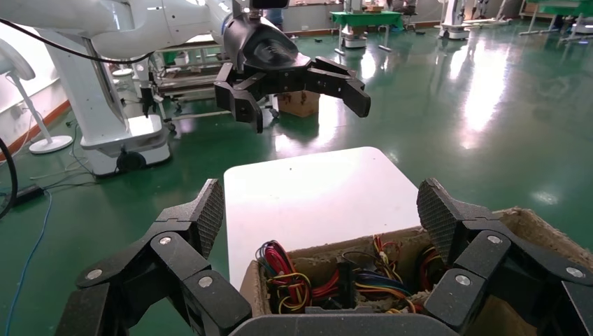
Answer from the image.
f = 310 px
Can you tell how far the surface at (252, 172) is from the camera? 3.4 feet
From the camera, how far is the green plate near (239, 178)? I can't answer that: there isn't a green plate in the photo.
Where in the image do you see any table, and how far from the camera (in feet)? (315, 188), 3.1 feet
